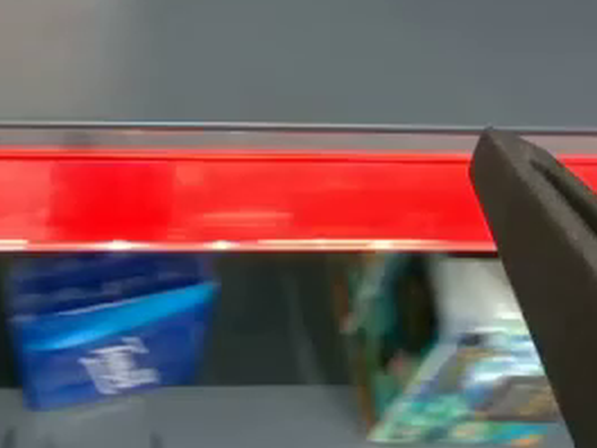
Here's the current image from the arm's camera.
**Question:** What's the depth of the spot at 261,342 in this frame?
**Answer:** about 0.703 metres

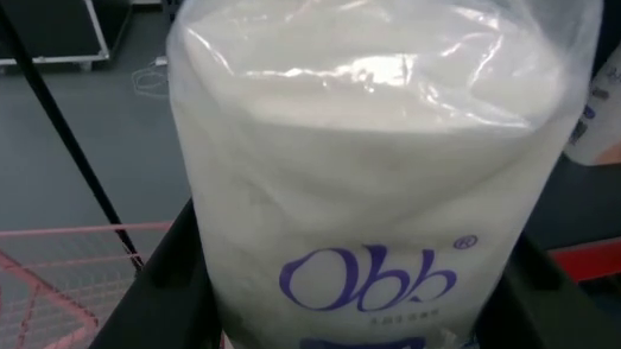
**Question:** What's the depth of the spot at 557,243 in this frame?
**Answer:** about 0.433 metres

